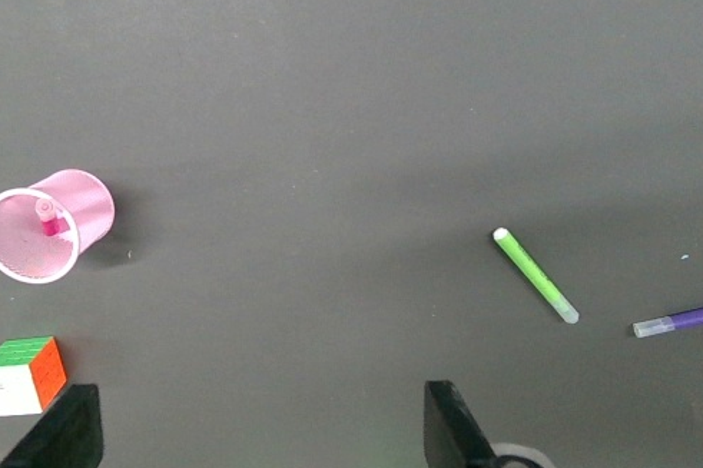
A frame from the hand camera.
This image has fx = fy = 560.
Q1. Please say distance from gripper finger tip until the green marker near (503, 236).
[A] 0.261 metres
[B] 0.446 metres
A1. B

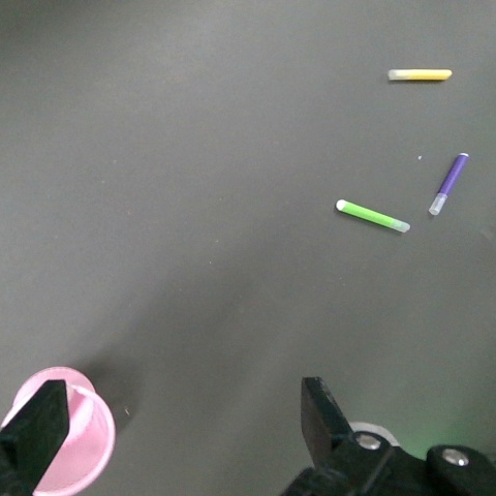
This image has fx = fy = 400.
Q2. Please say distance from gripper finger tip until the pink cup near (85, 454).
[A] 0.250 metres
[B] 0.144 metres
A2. A

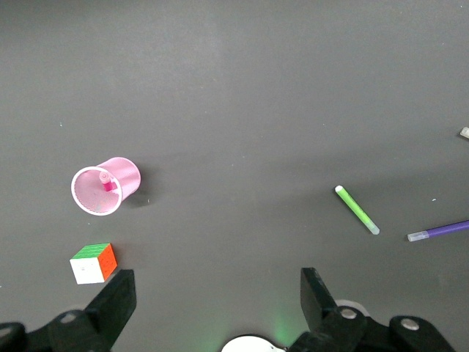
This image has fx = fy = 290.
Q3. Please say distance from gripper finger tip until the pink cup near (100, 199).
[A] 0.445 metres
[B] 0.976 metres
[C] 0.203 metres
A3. A

